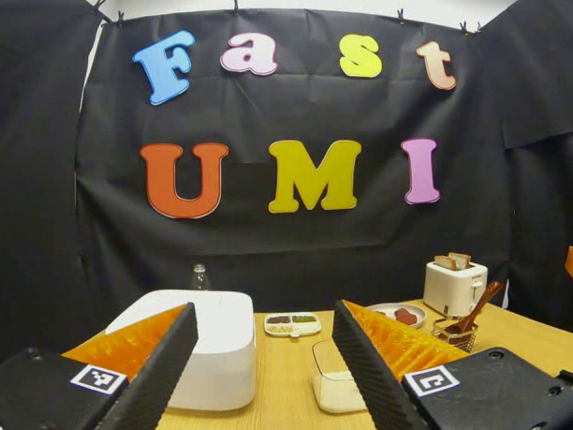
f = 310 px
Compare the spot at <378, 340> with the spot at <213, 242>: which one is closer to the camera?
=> The spot at <378, 340>
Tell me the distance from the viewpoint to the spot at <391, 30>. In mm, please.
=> Roughly 972 mm
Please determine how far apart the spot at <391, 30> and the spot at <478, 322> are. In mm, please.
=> Roughly 1249 mm
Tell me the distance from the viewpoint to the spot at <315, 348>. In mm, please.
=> Roughly 639 mm
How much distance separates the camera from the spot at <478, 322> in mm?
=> Roughly 621 mm
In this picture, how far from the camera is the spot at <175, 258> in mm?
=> Roughly 976 mm
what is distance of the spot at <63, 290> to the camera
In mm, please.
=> Roughly 785 mm
